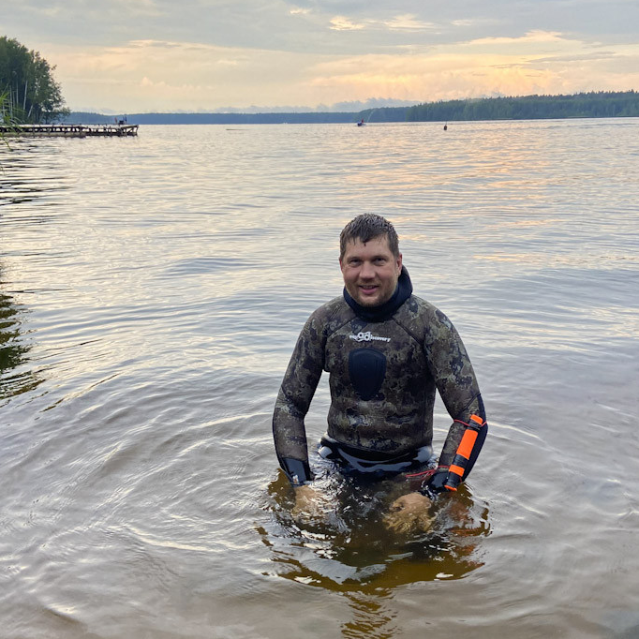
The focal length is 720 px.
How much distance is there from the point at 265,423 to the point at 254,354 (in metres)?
2.26

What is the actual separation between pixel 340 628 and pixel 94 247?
14.1m

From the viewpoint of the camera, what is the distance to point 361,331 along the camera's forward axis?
4902mm

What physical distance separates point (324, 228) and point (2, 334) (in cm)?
1145

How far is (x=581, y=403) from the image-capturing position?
7.00 m

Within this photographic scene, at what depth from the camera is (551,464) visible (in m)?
5.70

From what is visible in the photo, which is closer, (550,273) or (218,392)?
(218,392)

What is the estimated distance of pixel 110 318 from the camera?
1039 centimetres

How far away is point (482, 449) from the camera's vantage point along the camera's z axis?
600cm

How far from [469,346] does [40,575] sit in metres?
6.08

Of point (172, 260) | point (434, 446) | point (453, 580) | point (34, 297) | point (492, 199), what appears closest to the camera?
point (453, 580)

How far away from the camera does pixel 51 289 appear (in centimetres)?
1203

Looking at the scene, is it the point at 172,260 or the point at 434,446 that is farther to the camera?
the point at 172,260

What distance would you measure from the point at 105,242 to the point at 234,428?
11866mm

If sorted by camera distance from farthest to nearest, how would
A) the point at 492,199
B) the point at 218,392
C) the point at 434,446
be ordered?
the point at 492,199
the point at 218,392
the point at 434,446

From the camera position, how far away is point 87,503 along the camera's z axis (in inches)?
198

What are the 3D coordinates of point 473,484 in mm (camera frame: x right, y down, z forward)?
(1161, 1246, 5392)

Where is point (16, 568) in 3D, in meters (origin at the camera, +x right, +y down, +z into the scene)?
(-1.78, 1.46, 4.23)

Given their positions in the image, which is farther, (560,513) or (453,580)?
(560,513)

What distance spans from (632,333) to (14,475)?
7.61m

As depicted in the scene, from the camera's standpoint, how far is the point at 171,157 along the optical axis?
6042 centimetres

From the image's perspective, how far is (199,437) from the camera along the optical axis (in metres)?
6.29

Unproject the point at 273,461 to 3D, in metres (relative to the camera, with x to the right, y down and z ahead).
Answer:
(-0.38, 1.15, 5.83)
